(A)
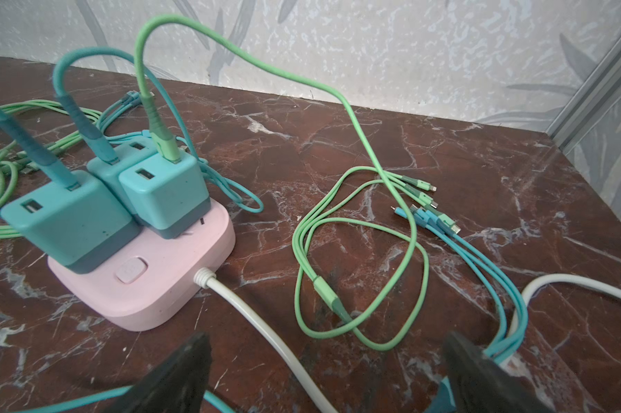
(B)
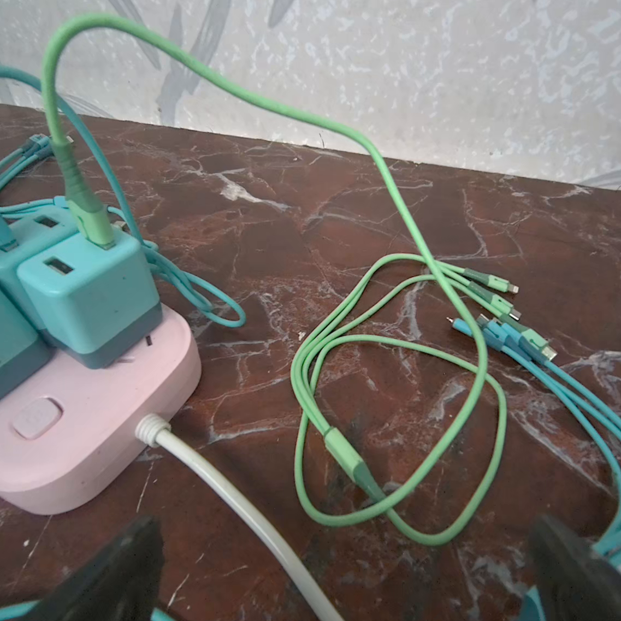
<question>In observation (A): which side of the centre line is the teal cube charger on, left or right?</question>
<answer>Left</answer>
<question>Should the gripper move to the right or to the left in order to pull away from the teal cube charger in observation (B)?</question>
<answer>Right</answer>
